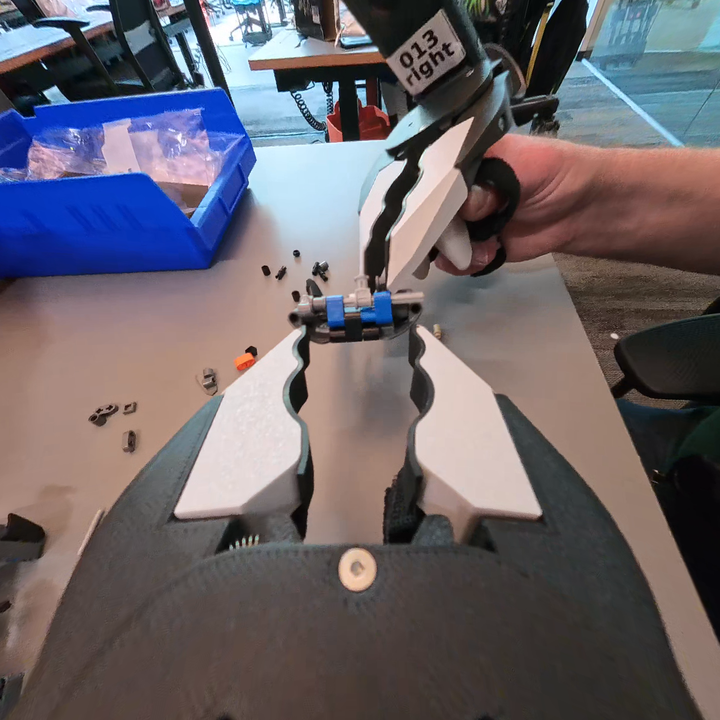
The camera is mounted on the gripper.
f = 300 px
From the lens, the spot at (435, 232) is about 5.7 in away.
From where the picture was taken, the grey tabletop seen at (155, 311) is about 11.6 in away.
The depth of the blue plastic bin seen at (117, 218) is 10.6 in.
